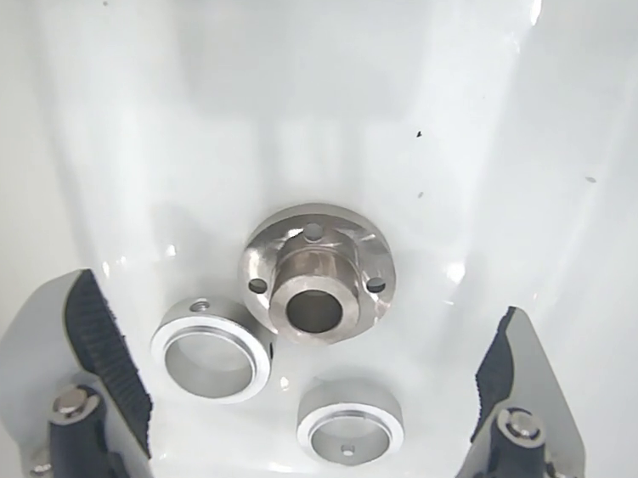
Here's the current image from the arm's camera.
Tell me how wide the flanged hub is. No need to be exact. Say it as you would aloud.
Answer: Fifty-four millimetres.
